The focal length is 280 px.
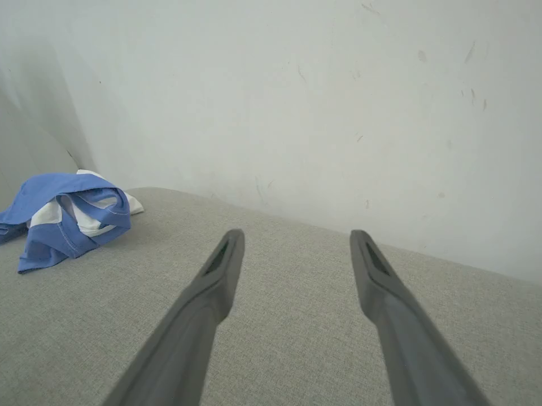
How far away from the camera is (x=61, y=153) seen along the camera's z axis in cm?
102.4

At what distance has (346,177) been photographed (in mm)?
534

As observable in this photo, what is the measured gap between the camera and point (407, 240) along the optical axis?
518 millimetres

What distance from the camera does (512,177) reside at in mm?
379

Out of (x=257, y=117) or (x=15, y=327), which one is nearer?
(x=15, y=327)

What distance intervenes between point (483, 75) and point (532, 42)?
0.205 ft

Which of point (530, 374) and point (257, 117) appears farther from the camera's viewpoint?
point (257, 117)

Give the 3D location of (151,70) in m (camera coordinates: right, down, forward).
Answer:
(-0.292, -0.324, 0.703)

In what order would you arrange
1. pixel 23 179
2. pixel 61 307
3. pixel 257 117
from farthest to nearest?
pixel 23 179
pixel 257 117
pixel 61 307

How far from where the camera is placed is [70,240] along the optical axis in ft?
1.284

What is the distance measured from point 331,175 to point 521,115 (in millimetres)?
311

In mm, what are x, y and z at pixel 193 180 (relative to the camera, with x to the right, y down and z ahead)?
(-213, -63, 799)

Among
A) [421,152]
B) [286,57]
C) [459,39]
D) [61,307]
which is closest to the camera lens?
[61,307]

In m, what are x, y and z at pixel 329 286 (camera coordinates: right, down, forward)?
(0.067, 0.096, 0.314)

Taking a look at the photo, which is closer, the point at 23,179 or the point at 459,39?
the point at 459,39

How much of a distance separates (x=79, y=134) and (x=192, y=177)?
0.545 meters

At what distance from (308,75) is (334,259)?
0.329 m

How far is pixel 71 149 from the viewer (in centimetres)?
112.5

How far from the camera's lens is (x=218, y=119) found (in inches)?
25.70

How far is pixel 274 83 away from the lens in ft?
1.752

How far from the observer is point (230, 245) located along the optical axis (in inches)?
3.90

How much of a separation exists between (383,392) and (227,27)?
0.611m

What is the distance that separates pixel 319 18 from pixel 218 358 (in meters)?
0.490
